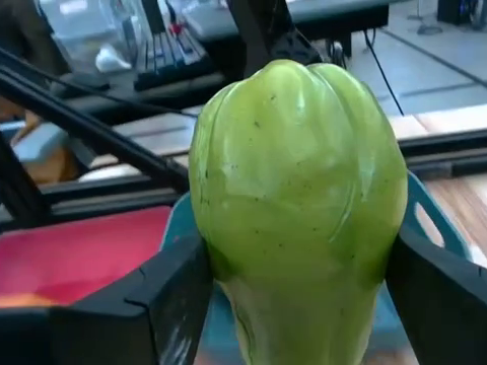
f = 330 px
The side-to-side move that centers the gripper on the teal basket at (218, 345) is 4.4cm to the left.
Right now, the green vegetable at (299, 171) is 3.3cm from the gripper tips.
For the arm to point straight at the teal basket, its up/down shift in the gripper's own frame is 12.4cm down.
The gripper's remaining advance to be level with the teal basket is 7.6cm.
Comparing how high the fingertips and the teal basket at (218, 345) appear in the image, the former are higher.
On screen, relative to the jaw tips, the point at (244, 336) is lower.
